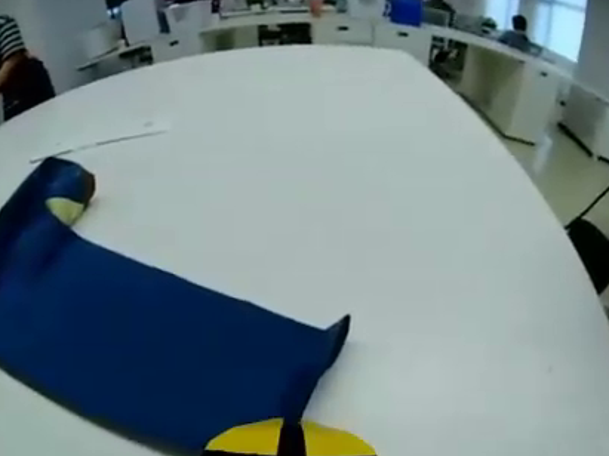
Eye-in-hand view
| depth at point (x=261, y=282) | 0.19 metres. |
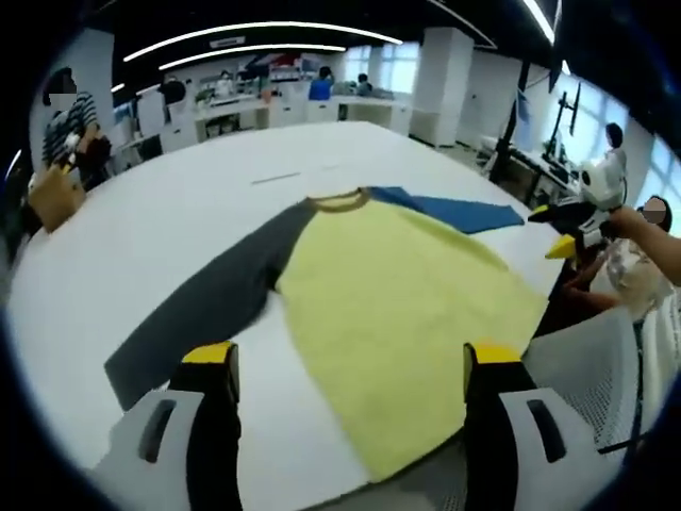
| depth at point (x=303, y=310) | 0.25 metres. |
